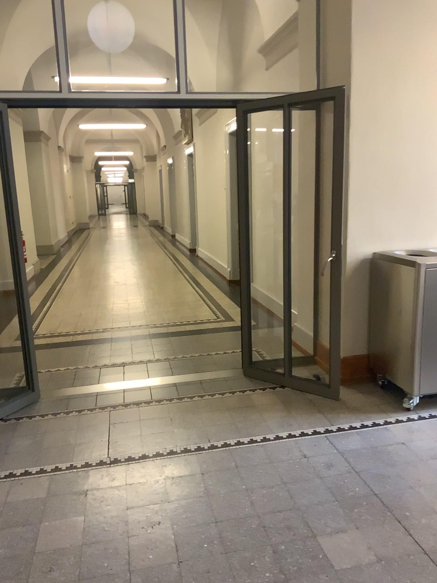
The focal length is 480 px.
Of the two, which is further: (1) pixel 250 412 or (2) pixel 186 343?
(2) pixel 186 343

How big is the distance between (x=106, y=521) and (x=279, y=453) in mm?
1032

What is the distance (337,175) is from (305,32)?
1559mm

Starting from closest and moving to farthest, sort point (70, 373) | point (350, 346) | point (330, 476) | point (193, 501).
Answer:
point (193, 501) < point (330, 476) < point (350, 346) < point (70, 373)

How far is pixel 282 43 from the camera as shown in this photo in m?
4.73

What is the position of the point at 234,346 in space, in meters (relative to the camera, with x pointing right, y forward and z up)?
(0.16, 4.67, -0.59)

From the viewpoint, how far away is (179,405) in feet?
11.3

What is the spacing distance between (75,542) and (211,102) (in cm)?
288

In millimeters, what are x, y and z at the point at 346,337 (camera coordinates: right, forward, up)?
(999, 3760, -404)

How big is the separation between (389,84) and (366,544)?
2.90 metres

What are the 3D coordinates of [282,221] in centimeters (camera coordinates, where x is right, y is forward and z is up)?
(51, 385, 51)

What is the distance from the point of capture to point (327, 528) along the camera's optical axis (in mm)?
2150

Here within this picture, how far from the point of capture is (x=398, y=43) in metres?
3.35

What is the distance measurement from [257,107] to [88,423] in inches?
97.7

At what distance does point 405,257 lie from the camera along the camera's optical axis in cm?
343

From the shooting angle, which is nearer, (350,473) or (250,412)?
(350,473)

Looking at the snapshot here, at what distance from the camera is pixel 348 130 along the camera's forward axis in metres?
3.28

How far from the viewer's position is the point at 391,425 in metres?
3.02

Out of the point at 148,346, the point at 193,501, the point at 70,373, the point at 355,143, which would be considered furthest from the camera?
the point at 148,346

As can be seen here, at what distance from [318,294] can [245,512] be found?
168 centimetres

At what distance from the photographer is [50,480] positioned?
2.58 meters

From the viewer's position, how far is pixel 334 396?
3439 millimetres

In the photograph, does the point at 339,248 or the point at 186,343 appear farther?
the point at 186,343
